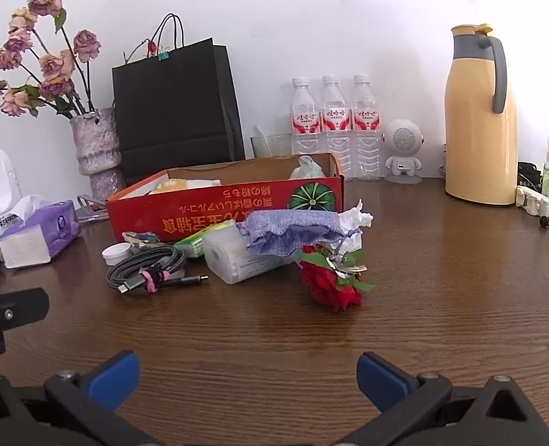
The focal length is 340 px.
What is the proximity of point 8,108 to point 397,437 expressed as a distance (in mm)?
835

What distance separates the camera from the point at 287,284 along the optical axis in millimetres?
307

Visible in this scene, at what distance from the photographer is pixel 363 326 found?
23.6 cm

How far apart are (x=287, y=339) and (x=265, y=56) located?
64.0 cm

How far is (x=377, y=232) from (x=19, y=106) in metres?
0.762

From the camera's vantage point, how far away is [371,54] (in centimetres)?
64.4

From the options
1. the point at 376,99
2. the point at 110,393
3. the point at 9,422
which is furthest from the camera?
the point at 376,99

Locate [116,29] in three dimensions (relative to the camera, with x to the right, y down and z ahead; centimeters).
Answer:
(-38.4, -51.4, 68.9)

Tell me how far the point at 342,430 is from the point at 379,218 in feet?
1.152

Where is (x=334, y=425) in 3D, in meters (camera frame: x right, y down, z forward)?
(0.035, 0.106, 0.154)

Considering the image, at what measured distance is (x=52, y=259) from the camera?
1.479 feet

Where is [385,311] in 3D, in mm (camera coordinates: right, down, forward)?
(89, 67, 250)

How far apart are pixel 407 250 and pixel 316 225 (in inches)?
5.38

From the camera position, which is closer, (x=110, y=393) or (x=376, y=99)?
(x=110, y=393)

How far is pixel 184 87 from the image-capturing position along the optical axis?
0.620 meters

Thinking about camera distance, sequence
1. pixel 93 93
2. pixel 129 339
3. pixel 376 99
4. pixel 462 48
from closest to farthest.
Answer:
pixel 129 339
pixel 462 48
pixel 376 99
pixel 93 93

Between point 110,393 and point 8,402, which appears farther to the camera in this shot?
point 110,393

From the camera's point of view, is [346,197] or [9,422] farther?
[346,197]

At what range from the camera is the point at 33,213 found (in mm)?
457

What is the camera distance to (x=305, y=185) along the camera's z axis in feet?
1.316

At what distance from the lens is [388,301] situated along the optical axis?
263 millimetres

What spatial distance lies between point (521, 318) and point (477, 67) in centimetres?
42.3

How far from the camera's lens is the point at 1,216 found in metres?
0.475
